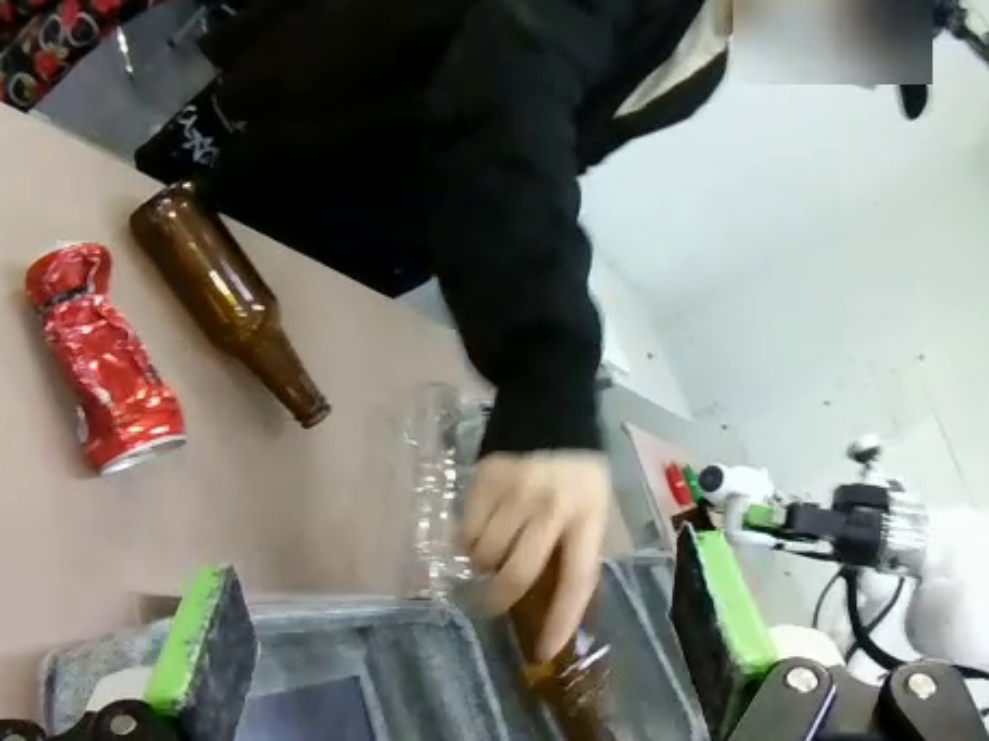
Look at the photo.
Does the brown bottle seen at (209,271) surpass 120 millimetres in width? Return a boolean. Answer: false
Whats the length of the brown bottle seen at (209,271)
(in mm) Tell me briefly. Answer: Probably 194 millimetres.
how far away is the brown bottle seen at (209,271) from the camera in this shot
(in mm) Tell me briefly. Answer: 506 millimetres.
